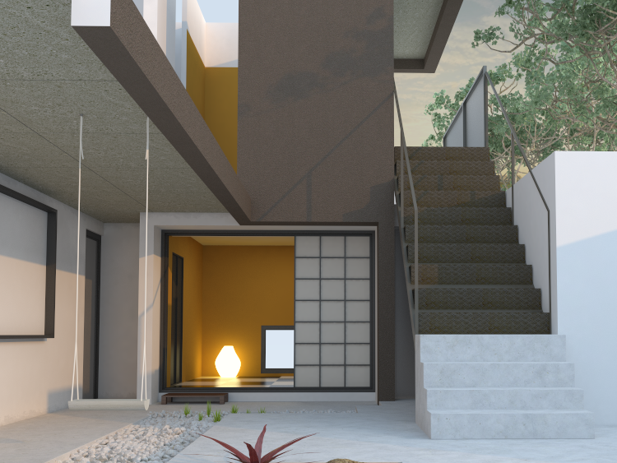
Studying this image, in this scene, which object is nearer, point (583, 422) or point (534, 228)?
point (583, 422)

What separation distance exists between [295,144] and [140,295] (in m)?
2.46

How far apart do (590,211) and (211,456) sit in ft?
11.9

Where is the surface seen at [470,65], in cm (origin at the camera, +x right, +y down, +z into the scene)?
(458, -466, 2065)

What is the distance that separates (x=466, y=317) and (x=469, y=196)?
6.56 feet

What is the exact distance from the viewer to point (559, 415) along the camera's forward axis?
492 cm

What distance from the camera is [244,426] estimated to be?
5724 millimetres

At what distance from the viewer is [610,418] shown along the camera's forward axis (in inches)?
222

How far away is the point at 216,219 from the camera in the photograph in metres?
8.46

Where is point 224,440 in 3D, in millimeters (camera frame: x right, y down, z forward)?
(-585, 1447, 4976)

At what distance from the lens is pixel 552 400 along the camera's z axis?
5.14 m

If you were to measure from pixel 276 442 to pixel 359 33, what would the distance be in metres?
5.16

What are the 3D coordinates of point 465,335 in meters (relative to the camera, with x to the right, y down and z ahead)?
(1.23, 0.81, 5.61)

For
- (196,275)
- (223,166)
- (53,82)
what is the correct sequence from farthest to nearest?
(196,275) > (223,166) > (53,82)

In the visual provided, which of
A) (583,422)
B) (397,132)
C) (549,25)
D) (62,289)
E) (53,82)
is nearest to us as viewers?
(53,82)

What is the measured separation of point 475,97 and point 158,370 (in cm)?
522

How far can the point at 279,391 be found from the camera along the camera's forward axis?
27.9 ft

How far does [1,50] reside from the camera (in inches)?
147

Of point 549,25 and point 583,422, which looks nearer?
point 583,422

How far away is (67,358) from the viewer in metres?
7.93

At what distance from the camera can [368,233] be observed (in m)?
8.74

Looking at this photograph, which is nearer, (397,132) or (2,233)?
(2,233)

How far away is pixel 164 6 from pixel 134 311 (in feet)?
12.3
